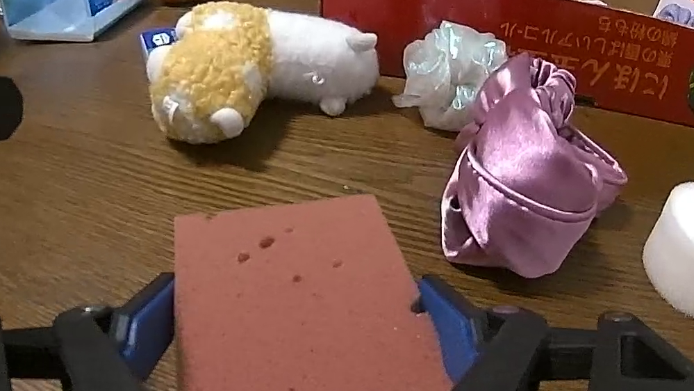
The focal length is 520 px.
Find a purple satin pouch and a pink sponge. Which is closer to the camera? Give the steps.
Purple satin pouch: at (522, 188), depth ≈ 16.4 cm
Pink sponge: at (293, 307), depth ≈ 12.6 cm
Comparison: 12.6 < 16.4
Closer to the camera: pink sponge
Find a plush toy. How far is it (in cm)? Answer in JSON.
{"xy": [258, 70], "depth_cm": 26.6}
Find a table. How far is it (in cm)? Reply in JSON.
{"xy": [57, 216], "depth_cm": 22.1}
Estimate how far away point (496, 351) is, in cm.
7.8
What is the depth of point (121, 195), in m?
0.235
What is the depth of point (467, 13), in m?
0.300
